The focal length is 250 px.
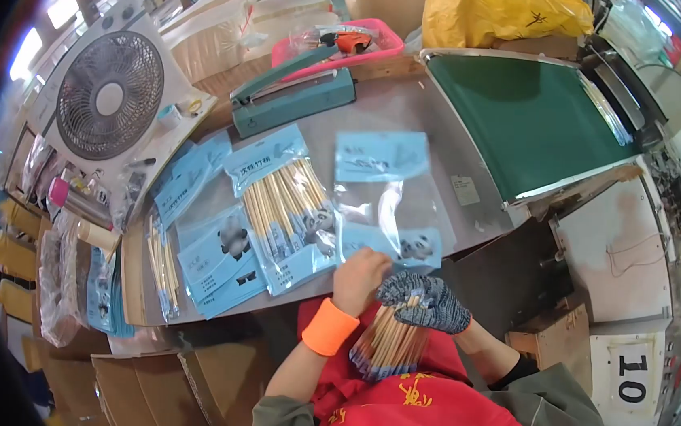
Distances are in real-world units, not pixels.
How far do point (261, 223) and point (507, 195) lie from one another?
452mm

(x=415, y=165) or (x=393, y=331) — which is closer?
(x=393, y=331)

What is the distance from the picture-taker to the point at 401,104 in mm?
564

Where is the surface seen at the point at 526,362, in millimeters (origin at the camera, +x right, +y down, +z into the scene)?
(294, 245, 262)

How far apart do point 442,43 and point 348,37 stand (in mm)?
273

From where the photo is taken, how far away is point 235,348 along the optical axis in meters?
0.618

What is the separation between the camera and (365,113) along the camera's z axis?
1.840 feet

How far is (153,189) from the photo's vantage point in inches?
22.06

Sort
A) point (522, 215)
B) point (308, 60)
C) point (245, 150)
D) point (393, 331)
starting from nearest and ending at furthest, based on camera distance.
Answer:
point (393, 331) → point (522, 215) → point (308, 60) → point (245, 150)

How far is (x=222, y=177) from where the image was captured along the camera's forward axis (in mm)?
527

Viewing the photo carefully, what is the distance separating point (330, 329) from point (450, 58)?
2.028 feet

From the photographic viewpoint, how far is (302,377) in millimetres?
305

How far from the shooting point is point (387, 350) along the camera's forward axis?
1.092 feet

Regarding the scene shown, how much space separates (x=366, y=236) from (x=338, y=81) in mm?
364

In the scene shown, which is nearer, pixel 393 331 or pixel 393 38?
pixel 393 331

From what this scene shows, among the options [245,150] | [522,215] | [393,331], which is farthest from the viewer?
[245,150]

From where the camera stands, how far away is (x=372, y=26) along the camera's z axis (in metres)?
0.640

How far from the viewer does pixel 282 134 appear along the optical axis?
0.555 meters

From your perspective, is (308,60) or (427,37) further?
(427,37)

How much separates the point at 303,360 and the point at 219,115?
0.600m

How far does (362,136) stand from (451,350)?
49.4 cm

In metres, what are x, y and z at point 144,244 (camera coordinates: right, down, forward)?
(-0.511, 0.078, 0.493)

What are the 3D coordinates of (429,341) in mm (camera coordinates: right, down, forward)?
(171, 254, 422)
